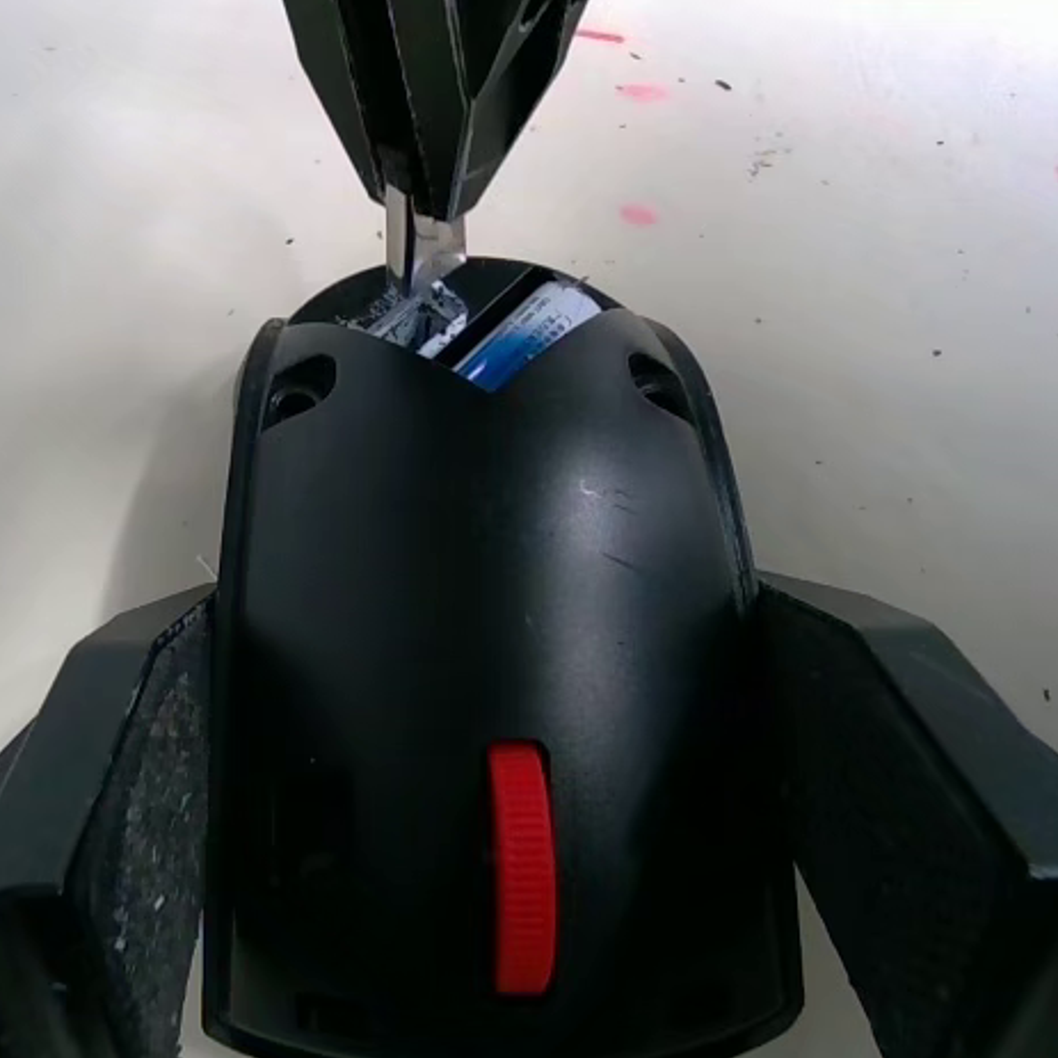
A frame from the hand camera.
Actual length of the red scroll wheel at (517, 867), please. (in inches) 0.8 in.
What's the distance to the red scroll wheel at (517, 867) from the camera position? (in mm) 75 mm.
